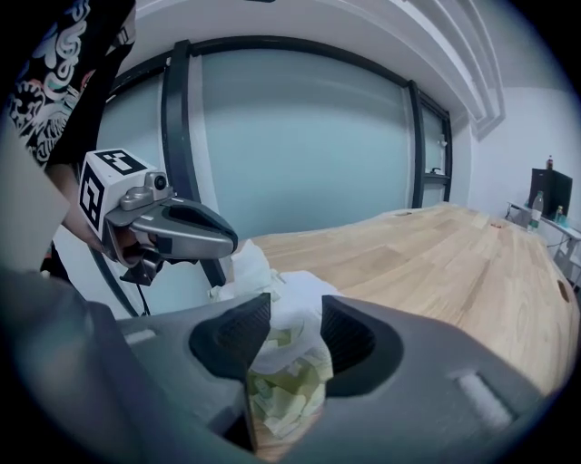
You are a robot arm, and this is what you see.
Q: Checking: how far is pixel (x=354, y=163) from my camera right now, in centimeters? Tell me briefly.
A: I'd say 81.5 centimeters.
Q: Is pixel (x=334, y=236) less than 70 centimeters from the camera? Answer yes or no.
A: yes
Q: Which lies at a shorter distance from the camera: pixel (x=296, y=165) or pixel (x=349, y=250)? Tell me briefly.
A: Pretty sure it's pixel (x=349, y=250).
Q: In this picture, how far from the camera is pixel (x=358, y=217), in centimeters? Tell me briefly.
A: Close to 96.4 centimeters.
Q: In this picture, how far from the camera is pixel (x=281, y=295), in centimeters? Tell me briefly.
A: Pixel (x=281, y=295) sits about 13.8 centimeters away.
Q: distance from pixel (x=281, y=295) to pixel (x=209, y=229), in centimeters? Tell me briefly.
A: Roughly 10.3 centimeters.
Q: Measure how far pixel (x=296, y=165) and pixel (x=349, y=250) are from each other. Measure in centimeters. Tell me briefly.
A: Best guess: 59.6 centimeters.
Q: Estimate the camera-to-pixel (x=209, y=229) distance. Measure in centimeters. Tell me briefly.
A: That's 13.0 centimeters.
